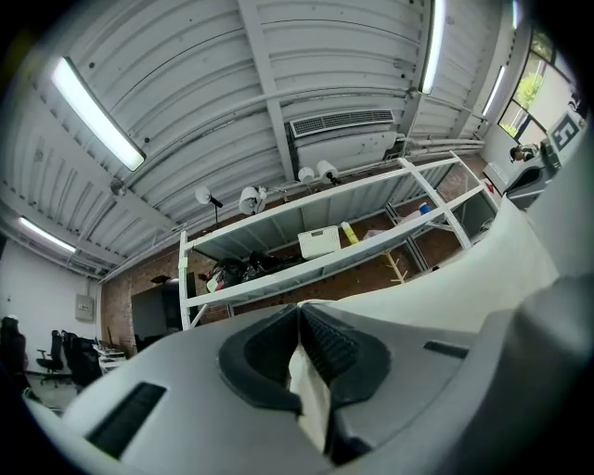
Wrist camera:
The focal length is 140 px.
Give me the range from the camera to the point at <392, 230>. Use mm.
The point at <392, 230> sits about 745 mm away.
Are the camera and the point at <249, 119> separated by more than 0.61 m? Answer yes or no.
Yes
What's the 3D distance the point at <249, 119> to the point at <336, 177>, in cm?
Close to 105.9 cm.
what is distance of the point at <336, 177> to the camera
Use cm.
Its depth is about 113.4 cm.
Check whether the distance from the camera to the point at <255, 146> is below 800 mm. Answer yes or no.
No
